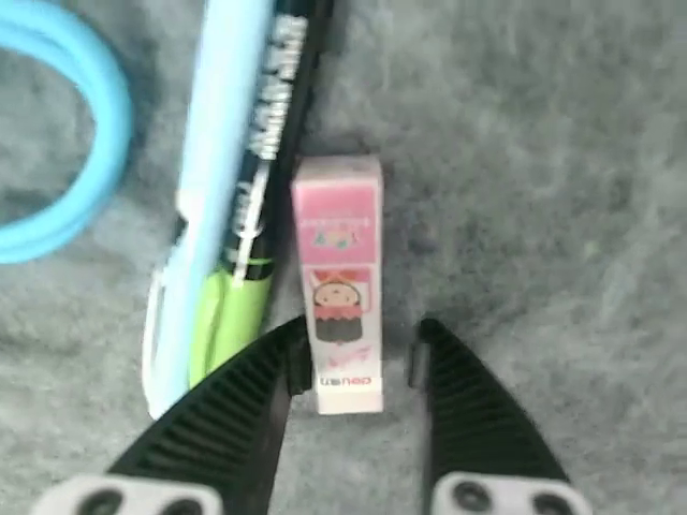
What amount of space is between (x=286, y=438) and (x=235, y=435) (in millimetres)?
54

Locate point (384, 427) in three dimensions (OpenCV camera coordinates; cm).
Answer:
(0.9, 4.8, 13.6)

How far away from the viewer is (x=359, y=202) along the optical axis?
0.296ft

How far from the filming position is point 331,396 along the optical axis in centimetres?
12.0

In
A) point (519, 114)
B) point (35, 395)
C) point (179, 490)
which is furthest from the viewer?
point (35, 395)

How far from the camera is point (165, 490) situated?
7.3 cm

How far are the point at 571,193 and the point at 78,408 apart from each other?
0.464 ft

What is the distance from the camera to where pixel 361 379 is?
115mm

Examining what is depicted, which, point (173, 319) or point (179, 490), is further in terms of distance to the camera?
point (173, 319)

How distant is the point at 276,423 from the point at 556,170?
0.254 ft

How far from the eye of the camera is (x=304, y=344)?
0.111m

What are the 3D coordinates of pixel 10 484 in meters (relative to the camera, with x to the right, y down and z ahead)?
(-0.113, 0.075, 0.158)

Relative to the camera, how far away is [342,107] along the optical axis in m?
0.096

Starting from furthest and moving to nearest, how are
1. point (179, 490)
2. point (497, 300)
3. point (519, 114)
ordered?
point (497, 300) → point (519, 114) → point (179, 490)

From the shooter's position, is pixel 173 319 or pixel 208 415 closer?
pixel 208 415

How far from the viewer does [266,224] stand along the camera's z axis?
3.96 inches

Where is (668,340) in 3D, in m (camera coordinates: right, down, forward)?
(0.076, 0.020, 0.118)

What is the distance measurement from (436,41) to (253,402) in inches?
3.04

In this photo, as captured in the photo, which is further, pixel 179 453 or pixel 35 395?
pixel 35 395

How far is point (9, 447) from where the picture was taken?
0.149m

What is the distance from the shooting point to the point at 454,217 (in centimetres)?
10.5

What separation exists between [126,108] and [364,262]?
0.179ft

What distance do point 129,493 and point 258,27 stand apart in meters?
0.078
